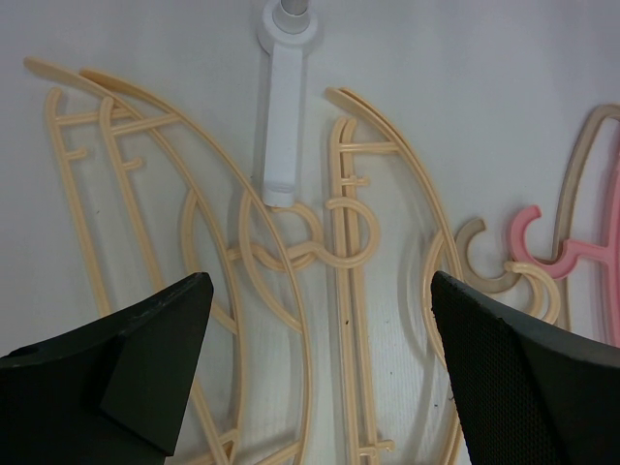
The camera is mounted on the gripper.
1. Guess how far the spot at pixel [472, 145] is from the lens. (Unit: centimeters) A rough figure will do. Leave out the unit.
40
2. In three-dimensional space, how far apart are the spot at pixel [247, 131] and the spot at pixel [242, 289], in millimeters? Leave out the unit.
148
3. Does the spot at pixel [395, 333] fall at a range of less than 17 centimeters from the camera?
no
